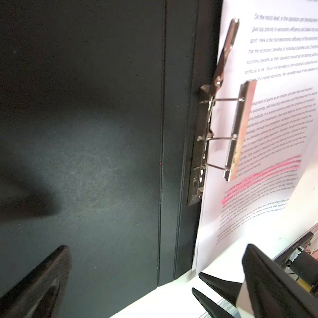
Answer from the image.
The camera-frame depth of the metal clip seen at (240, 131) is one hundred twenty-three millimetres.
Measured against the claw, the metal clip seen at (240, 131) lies right.
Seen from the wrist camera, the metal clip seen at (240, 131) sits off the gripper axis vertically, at forty-seven millimetres up.
